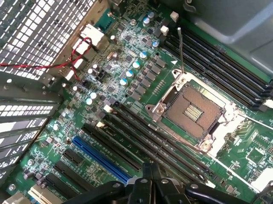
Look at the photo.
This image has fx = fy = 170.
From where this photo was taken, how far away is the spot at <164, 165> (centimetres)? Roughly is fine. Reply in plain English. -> From the viewpoint of this photo, the spot at <164, 165> is 21 centimetres away.
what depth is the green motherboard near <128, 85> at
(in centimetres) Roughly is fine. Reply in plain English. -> The distance between the lens and the green motherboard near <128, 85> is 22 centimetres.
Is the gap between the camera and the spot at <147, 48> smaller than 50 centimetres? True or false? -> True
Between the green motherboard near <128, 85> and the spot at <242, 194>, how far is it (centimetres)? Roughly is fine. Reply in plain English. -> The distance of the spot at <242, 194> from the green motherboard near <128, 85> is about 19 centimetres.
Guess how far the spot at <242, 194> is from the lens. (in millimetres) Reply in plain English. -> The distance between the lens and the spot at <242, 194> is 203 millimetres.
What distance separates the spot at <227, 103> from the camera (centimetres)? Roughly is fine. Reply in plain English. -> The spot at <227, 103> sits 21 centimetres from the camera.
